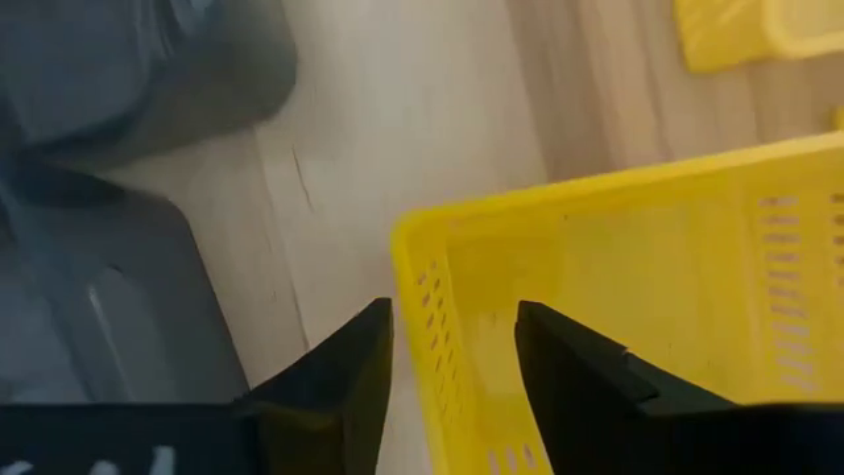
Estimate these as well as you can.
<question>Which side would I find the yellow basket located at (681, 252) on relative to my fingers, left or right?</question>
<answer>Right.</answer>
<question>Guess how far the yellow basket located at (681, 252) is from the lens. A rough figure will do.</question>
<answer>17 cm.</answer>
